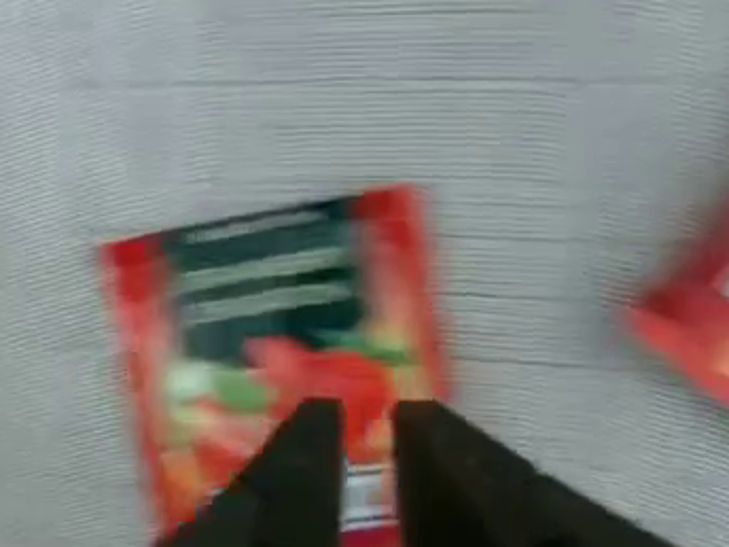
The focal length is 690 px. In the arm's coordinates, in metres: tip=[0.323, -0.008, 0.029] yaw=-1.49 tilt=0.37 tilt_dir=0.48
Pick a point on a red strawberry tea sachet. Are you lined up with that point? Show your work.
Red strawberry tea sachet: pixel (276, 314)
Spot straight below the gripper: (374, 385)
Gap right in the image ≈ -0.021 m
Gap up in the image ≈ 0.014 m
Image right, in the arm's axes = (cos(yaw), sin(yaw)) = (cos(-1.49), sin(-1.49)) = (0.081, -0.997)
Image up, in the arm's axes = (-sin(yaw), cos(yaw)) = (0.997, 0.081)
Move = gap right · image right + gap up · image up = -0.021 · (0.081, -0.997) + 0.014 · (0.997, 0.081) = (0.012, 0.022) m
Target = tip + move = (0.323, -0.008) + (0.012, 0.022) = (0.335, 0.014) m
Length of the move = √(0.012² + 0.022²) = 0.025 m
Lined up (within 0.02 m)? 0.025 ≥ 0.02, so no
